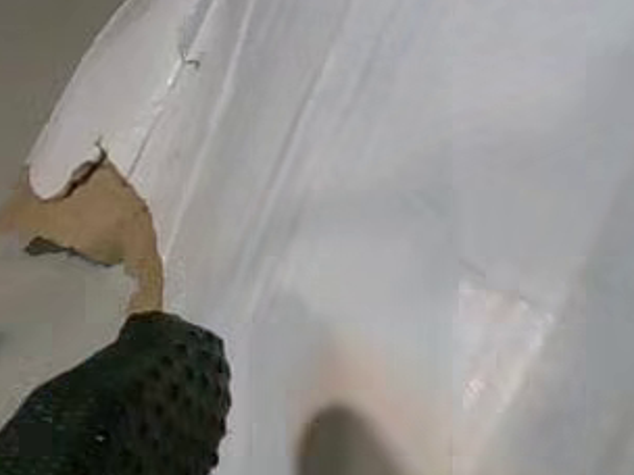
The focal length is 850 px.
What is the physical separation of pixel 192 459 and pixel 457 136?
2.21 inches

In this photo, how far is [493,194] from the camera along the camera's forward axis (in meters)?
0.108

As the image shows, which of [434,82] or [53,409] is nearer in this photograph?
[53,409]

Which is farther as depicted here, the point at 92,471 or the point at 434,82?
the point at 434,82

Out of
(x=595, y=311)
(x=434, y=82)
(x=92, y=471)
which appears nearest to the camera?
(x=92, y=471)

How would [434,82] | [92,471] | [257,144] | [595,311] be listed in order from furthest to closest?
[257,144]
[434,82]
[595,311]
[92,471]

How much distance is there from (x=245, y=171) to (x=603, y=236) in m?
0.086

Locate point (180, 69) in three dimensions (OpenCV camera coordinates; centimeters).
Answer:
(-3.5, -4.4, 23.0)

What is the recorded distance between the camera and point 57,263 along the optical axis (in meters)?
0.275

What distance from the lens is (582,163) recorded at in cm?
10.0

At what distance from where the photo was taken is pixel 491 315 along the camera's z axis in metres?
0.100

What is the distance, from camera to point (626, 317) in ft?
0.294

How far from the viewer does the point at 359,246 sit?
124 mm

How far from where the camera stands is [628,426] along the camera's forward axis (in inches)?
3.44

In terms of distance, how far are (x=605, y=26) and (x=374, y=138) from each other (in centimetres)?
4.0

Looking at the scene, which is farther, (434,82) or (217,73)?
(217,73)

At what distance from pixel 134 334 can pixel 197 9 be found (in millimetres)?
155

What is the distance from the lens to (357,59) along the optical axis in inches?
5.60

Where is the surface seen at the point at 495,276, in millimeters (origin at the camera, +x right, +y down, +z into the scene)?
(22, 5, 102)

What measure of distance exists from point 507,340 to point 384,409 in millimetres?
20

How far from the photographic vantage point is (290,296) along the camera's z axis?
5.19 inches

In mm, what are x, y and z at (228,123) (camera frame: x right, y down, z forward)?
(-18, -24, 183)

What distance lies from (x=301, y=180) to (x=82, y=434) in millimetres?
77
